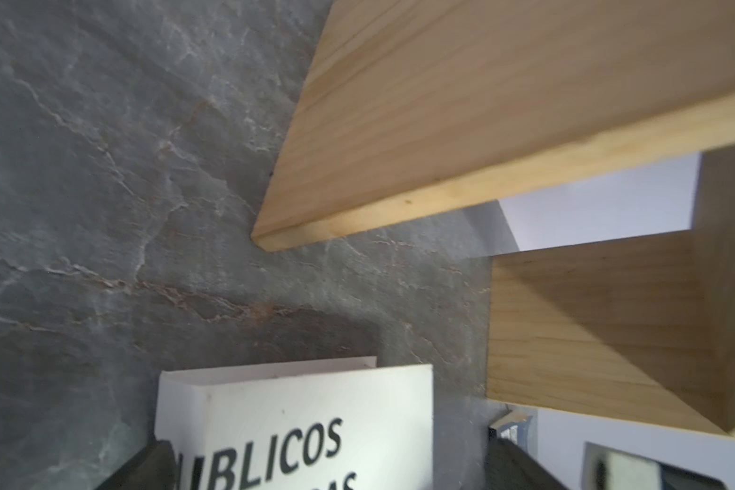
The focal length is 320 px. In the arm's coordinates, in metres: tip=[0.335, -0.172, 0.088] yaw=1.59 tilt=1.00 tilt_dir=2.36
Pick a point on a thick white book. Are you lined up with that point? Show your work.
Thick white book: pixel (301, 443)
Spot straight below the gripper: (255, 439)
Error right in the picture ≈ 0.023 m
Error up in the picture ≈ -0.006 m
Picture right, in the arm's axes = (cos(yaw), sin(yaw)) = (cos(1.59), sin(1.59)) = (-0.019, 1.000)
Picture up, in the arm's axes = (-sin(yaw), cos(yaw)) = (-1.000, -0.019)
Move = error right × picture right + error up × picture up = 0.023 × (-0.019, 1.000) + (-0.006) × (-1.000, -0.019) = (0.006, 0.023) m
Goal = tip + move = (0.335, -0.172) + (0.006, 0.023) = (0.341, -0.149) m
Length of the move = √(0.006² + 0.023²) = 0.024 m
Lined up (within 0.02 m)? 0.024 ≥ 0.02, so no
